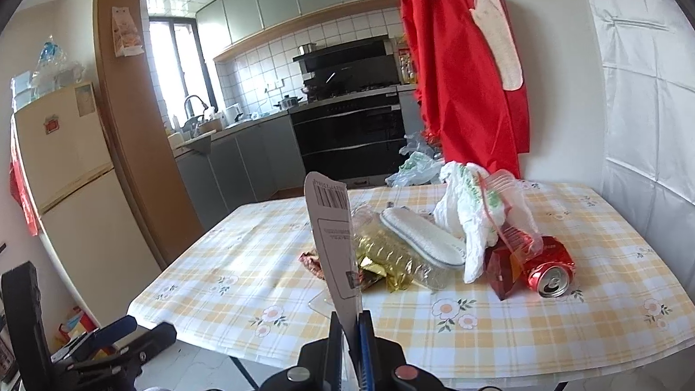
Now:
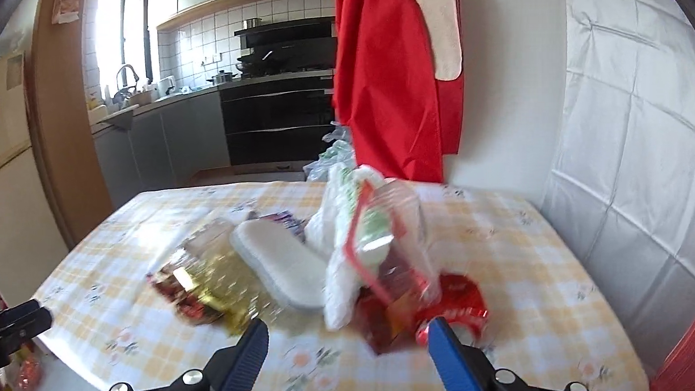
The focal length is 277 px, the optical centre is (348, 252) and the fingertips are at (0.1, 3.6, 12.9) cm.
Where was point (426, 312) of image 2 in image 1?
[534, 262]
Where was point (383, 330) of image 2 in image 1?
[507, 274]
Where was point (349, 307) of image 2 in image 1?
[481, 261]
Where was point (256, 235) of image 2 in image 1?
[401, 216]
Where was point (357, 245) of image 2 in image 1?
[489, 210]
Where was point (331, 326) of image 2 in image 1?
[469, 278]
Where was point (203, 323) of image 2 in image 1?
[357, 291]
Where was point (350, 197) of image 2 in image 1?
[470, 184]
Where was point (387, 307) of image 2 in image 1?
[510, 255]
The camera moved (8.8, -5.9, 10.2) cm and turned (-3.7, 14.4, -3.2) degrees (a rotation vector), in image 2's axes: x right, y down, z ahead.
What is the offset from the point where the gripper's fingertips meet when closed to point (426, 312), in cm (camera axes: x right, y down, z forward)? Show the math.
In image 1: (534, 262)
Lens distortion: noticeable, but triangulation still works here
With the camera's turn undone = (534, 262) rotated by (3.7, -14.4, 3.2) degrees = (446, 251)
Disparity in y = 251 − 312 = -61 px
Pixels from centre = 251 − 252 = -1 px
Depth = (focal length × move down − pixels from centre × move ahead) / disparity = (277 × (-5.9) − (-1) × 10.2) / (-61) = (-1634.3 − (-10.2)) / (-61) = -1624.1 / (-61) = 26.6 cm
Right of the camera ≈ 7.8 cm
Down from the camera ≈ 6.1 cm
From the fingertips = (right, down, depth) − fingertips = (7.8, 6.1, 26.6) − (0.1, 3.6, 12.9) = (7.7, 2.5, 13.7) cm
Between the fingers? no
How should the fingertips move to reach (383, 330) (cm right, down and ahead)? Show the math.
In image 1: (507, 274)
Lens distortion: noticeable, but triangulation still works here
With the camera's turn undone = (507, 274) rotated by (3.7, -14.4, 3.2) degrees = (423, 261)
Disparity in y = 261 − 330 = -69 px
Pixels from centre = 261 − 252 = 9 px
Depth = (focal length × move down − pixels from centre × move ahead) / disparity = (277 × (-5.9) − 9 × 10.2) / (-69) = (-1634.3 − 91.8) / (-69) = -1726.1 / (-69) = 25.0 cm
Right of the camera ≈ 3.2 cm
Down from the camera ≈ 7.2 cm
From the fingertips = (right, down, depth) − fingertips = (3.2, 7.2, 25.0) − (0.1, 3.6, 12.9) = (3.1, 3.6, 12.1) cm
Between the fingers? no
